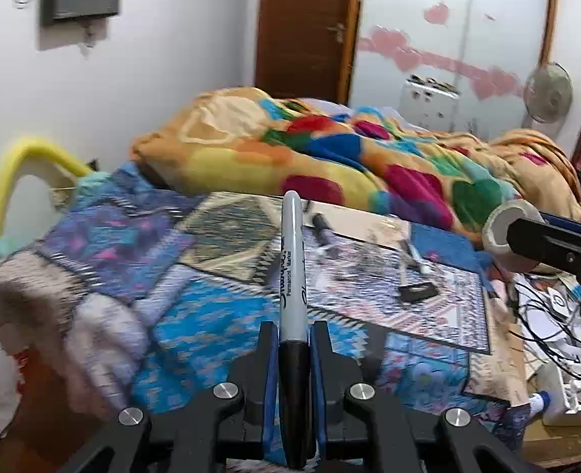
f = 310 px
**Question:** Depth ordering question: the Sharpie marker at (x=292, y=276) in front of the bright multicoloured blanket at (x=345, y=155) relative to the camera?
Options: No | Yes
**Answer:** Yes

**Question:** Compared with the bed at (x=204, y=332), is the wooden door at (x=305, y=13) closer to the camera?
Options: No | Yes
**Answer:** No

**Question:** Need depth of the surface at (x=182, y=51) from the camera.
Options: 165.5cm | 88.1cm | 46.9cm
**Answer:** 165.5cm

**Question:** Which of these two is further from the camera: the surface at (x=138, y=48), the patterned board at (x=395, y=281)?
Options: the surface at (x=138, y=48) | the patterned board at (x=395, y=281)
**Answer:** the surface at (x=138, y=48)

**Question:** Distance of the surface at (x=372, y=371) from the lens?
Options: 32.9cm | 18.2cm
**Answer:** 32.9cm

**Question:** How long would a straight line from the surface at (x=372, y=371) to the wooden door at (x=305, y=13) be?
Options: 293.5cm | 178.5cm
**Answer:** 293.5cm

